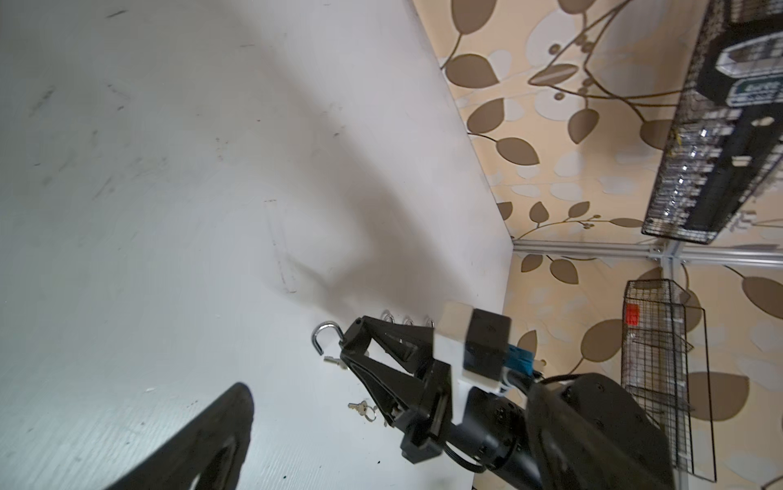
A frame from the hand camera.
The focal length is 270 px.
lateral correction for the small key at [332, 360] (millimetres; use signs: + is right) ... -67
axial distance tip to the small key at [332, 360] (millimetres) ... 173
